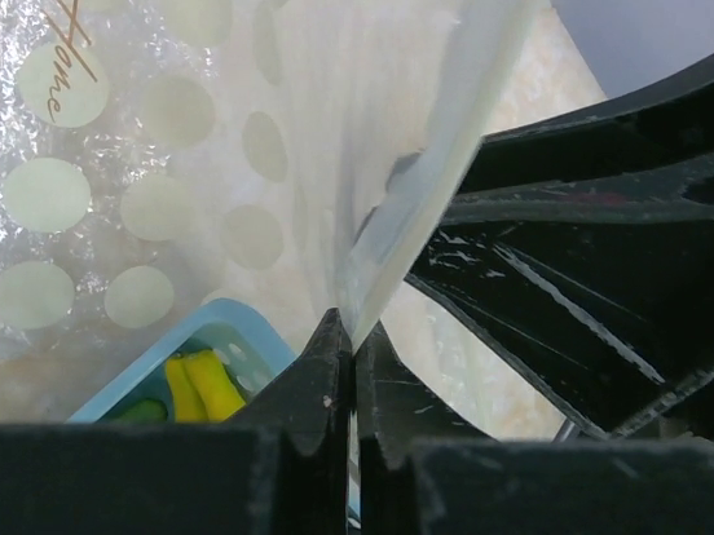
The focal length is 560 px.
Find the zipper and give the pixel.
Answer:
(468, 102)

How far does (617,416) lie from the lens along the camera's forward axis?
0.442 ft

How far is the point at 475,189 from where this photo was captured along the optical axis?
15.4 cm

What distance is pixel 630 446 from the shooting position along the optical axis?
3.4 cm

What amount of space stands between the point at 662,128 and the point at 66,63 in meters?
0.260

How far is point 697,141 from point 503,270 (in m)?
0.054

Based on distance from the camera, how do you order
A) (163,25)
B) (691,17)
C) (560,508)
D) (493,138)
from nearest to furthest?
(560,508), (493,138), (163,25), (691,17)

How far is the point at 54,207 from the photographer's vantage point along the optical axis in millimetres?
251

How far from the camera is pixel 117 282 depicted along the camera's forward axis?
25.9 centimetres

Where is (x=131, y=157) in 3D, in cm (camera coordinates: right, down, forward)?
(-11.2, -5.5, 27.4)

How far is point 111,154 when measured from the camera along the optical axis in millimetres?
269

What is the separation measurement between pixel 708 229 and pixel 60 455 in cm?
11.8

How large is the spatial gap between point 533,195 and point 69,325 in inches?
8.27

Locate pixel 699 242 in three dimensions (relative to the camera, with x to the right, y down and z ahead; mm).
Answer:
(69, -5, 113)

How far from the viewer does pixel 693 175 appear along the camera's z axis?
107 millimetres

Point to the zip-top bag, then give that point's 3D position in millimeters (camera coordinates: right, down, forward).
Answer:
(118, 138), at (-118, -63, 272)

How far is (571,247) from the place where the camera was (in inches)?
4.92

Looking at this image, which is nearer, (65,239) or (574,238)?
(574,238)

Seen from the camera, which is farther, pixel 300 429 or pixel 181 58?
pixel 181 58
